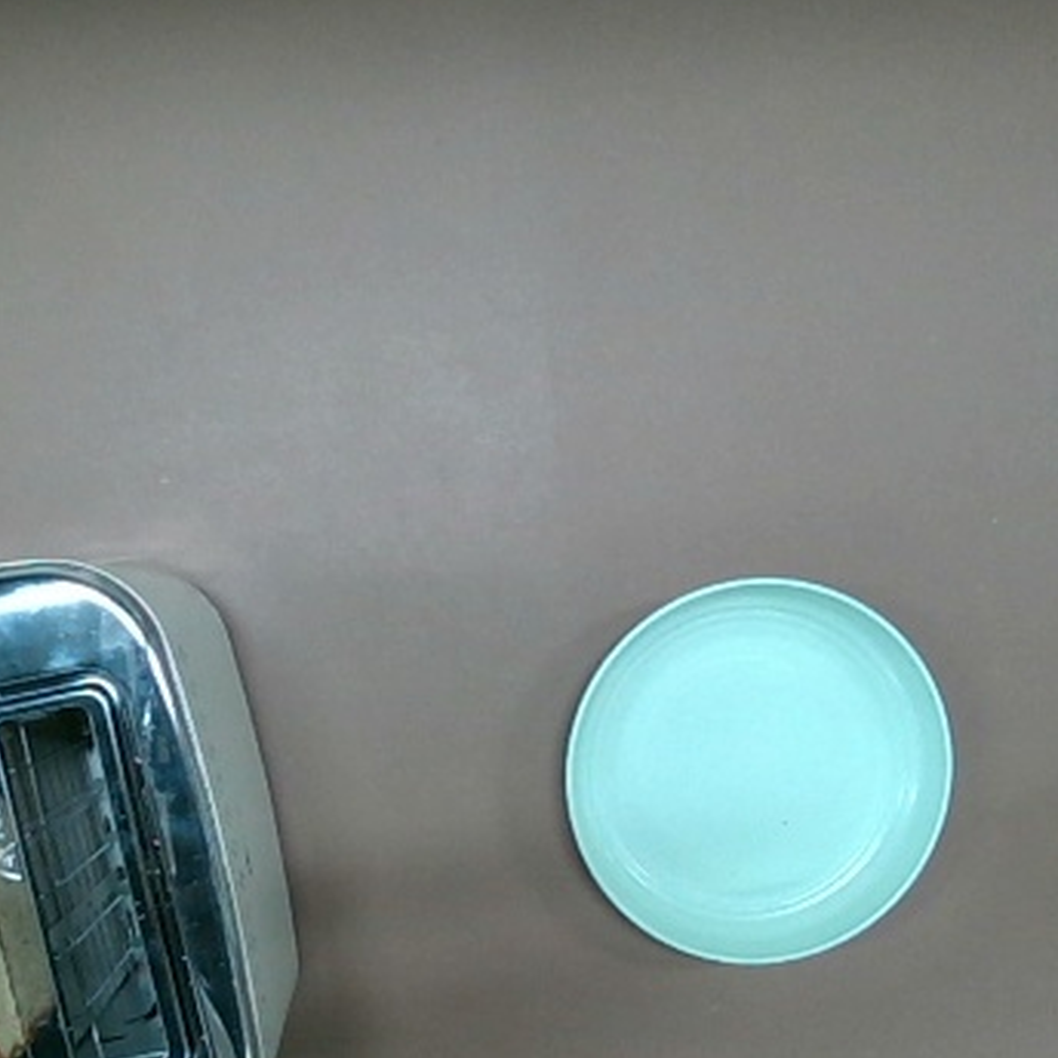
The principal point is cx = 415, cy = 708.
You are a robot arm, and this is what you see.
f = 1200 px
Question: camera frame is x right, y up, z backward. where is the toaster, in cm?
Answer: (-7.9, -5.3, -44.3)

